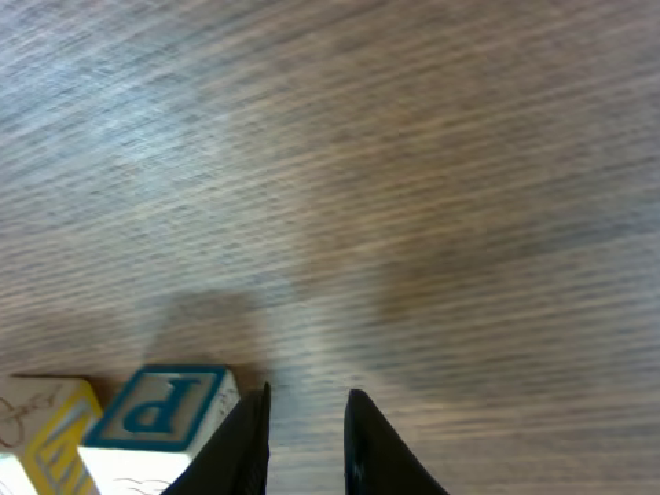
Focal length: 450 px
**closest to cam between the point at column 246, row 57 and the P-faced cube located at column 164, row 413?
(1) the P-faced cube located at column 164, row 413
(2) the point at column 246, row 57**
2

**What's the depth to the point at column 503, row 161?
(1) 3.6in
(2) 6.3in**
1

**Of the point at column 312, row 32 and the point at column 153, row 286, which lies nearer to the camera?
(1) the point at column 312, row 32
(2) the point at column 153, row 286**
1

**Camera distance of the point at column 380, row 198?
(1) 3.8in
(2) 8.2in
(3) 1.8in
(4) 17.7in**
1

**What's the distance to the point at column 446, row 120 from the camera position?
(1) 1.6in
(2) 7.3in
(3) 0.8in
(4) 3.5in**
4

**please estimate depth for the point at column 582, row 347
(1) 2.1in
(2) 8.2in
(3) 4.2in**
3

